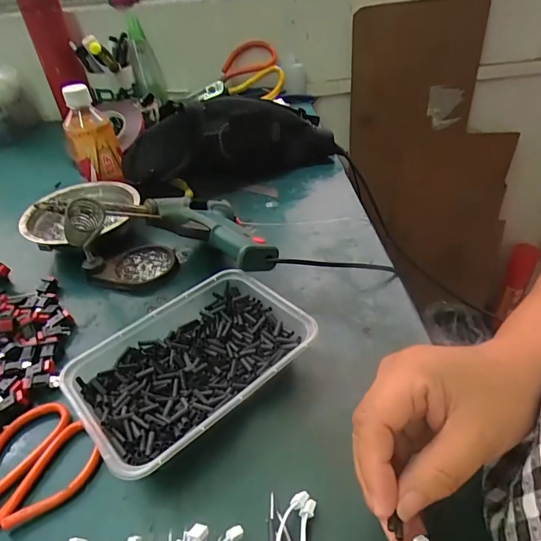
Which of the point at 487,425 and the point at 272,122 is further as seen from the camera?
the point at 272,122

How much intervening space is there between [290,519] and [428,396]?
11.2 centimetres

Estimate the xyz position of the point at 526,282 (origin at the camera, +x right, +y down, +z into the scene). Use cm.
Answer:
(63.7, 3.1, 102.8)

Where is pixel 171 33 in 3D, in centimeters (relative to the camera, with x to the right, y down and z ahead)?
(-18.9, -45.1, 78.7)

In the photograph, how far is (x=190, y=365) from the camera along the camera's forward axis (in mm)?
317

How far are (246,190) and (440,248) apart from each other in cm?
60.9

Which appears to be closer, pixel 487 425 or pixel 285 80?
pixel 487 425

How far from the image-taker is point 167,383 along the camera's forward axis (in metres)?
0.31

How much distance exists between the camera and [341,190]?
1.749ft

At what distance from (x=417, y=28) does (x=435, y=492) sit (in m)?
0.79

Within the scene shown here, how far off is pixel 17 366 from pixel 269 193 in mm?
339

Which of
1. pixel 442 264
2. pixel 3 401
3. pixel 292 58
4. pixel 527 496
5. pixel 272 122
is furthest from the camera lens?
pixel 442 264

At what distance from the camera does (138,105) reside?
0.69 m

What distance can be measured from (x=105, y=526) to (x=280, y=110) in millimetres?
488

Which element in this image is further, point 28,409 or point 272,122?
point 272,122

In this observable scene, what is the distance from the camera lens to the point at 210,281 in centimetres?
36.0

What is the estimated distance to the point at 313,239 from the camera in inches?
18.02

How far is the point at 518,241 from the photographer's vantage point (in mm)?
978

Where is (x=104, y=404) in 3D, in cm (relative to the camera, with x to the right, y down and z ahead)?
(-11.4, 9.1, 28.3)

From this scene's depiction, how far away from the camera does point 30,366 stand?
0.34 meters

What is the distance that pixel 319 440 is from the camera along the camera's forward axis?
27.2 centimetres

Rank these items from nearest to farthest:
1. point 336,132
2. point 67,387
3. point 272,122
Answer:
point 67,387
point 272,122
point 336,132

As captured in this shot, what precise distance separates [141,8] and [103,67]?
15.4 centimetres
